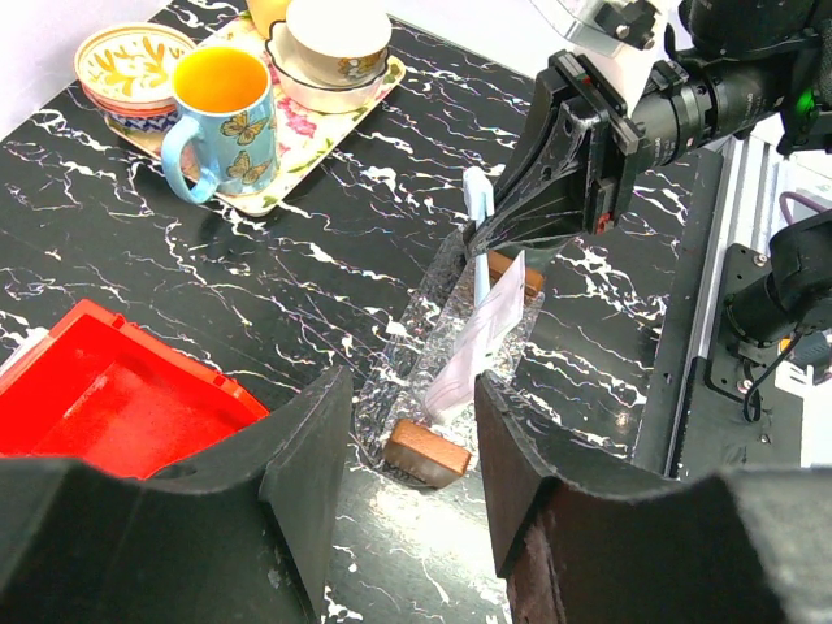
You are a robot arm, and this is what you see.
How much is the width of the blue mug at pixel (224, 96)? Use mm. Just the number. 86
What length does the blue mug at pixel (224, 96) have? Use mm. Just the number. 132
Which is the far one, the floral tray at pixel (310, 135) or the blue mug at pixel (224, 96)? floral tray
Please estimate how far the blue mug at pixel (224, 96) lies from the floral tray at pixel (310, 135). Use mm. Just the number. 113
